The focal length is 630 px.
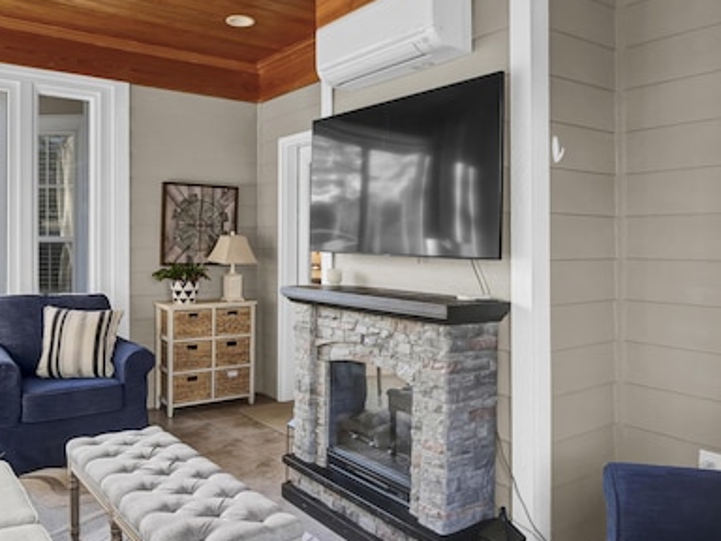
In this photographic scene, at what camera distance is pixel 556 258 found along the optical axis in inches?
96.1

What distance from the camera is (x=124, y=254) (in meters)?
4.38

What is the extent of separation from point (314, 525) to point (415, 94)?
1954 mm

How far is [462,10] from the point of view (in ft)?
8.24

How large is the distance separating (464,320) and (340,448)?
101 cm

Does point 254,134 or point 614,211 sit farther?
point 254,134

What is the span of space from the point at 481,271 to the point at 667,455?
1008 millimetres

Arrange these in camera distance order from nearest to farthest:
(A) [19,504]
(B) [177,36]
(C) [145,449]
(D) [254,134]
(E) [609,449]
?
(A) [19,504] < (C) [145,449] < (E) [609,449] < (B) [177,36] < (D) [254,134]

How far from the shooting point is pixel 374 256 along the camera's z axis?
3107 millimetres

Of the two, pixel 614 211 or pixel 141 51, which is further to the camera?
pixel 141 51

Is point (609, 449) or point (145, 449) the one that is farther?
point (609, 449)

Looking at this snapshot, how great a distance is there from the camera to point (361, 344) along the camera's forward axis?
2758 mm

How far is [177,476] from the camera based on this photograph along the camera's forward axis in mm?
2082

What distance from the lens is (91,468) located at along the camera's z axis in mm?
2161

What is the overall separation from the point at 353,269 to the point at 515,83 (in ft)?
4.15

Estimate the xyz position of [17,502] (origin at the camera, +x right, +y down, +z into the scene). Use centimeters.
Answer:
(-102, 69, 182)

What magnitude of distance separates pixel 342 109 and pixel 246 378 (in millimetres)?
2376

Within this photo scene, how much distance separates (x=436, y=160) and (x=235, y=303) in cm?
248

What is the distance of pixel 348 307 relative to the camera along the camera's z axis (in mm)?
2758

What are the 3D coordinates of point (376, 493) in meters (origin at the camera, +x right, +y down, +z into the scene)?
(0.06, 0.91, 2.67)

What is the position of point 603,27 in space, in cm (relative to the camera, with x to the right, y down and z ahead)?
(98, -100, 260)

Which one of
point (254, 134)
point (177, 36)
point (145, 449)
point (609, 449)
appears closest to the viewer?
point (145, 449)

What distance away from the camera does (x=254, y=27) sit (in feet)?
13.2
